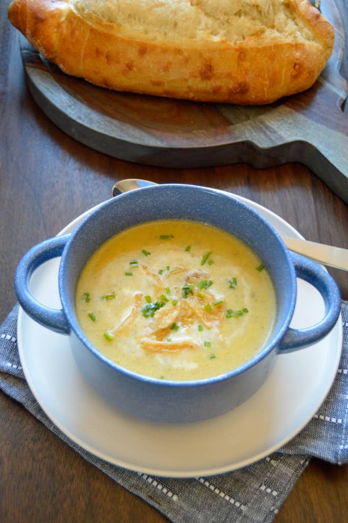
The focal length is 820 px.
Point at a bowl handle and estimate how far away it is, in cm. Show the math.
Pixel: (329, 303)
Endpoints: (305, 346), (320, 266)
Size in pixels = sqrt((320 - 305)^2 + (346 - 266)^2) = 81 px
True size ≈ 4.6 cm
Distance from the camera = focal length * true size / size in pixels = 820 * 4.6 / 81 = 46.6 cm
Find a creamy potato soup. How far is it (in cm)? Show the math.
Pixel: (176, 300)
Endpoints: (77, 291), (275, 309)
Size in pixels = sqrt((275 - 77)^2 + (309 - 291)^2) = 199 px
True size ≈ 12.5 cm
Distance from the camera = focal length * true size / size in pixels = 820 * 12.5 / 199 = 51.5 cm
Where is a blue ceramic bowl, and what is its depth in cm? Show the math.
Pixel: (154, 388)
Endpoints: (15, 284), (337, 318)
Size in pixels = sqrt((337 - 15)^2 + (318 - 284)^2) = 324 px
True size ≈ 18.9 cm
Distance from the camera = focal length * true size / size in pixels = 820 * 18.9 / 324 = 47.8 cm
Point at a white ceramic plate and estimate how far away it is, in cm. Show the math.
Pixel: (177, 440)
Endpoints: (30, 387), (324, 398)
Size in pixels = sqrt((324 - 30)^2 + (398 - 387)^2) = 294 px
True size ≈ 17.4 cm
Distance from the camera = focal length * true size / size in pixels = 820 * 17.4 / 294 = 48.5 cm
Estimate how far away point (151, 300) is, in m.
0.511
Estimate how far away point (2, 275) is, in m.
0.598
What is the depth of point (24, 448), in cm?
50.6
